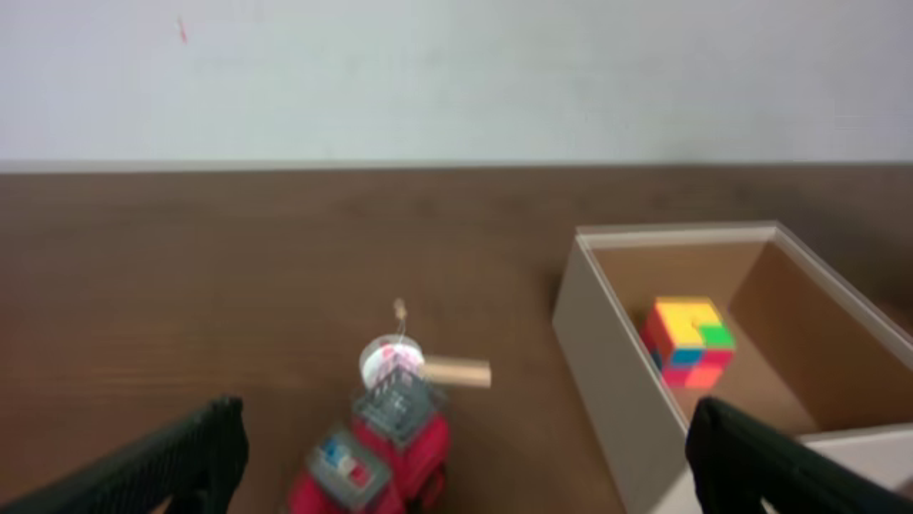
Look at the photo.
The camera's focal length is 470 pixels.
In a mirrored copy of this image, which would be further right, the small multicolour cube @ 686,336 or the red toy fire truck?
the red toy fire truck
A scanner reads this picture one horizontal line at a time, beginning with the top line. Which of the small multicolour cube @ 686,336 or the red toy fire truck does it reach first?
the small multicolour cube
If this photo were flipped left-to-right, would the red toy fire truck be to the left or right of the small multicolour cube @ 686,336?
right
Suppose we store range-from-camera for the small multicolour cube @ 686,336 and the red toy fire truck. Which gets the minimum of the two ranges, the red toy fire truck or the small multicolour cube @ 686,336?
the red toy fire truck
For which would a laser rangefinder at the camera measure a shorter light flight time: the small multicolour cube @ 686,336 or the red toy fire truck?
the red toy fire truck
